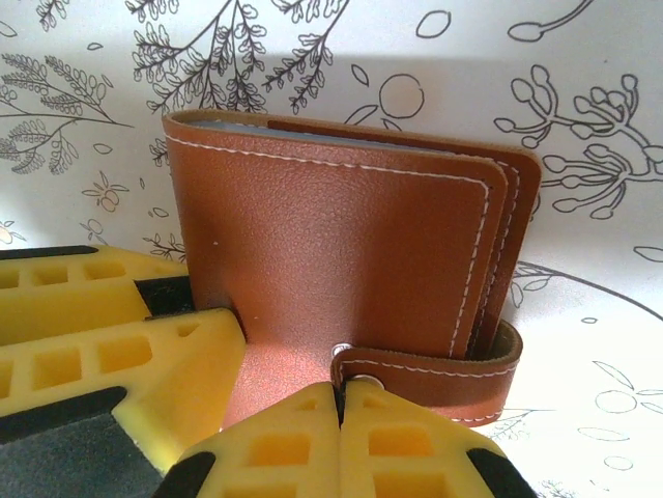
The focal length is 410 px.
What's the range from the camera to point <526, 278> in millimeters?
91 mm

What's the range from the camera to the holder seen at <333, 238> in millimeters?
82 mm

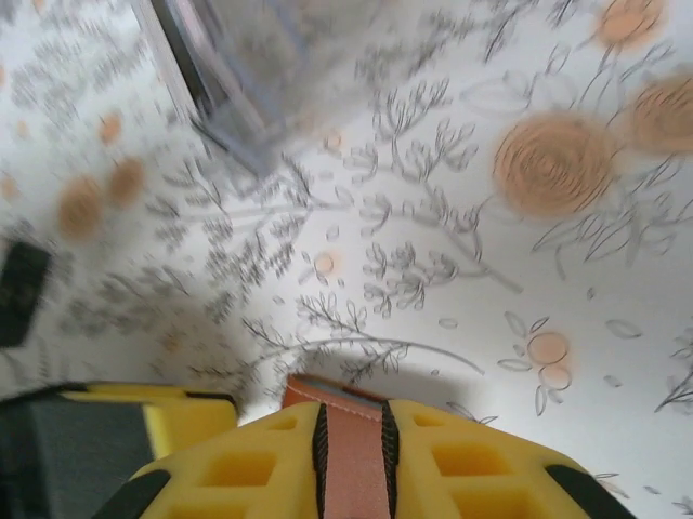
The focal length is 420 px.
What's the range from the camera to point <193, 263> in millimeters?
216 mm

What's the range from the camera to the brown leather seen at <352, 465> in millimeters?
167 mm

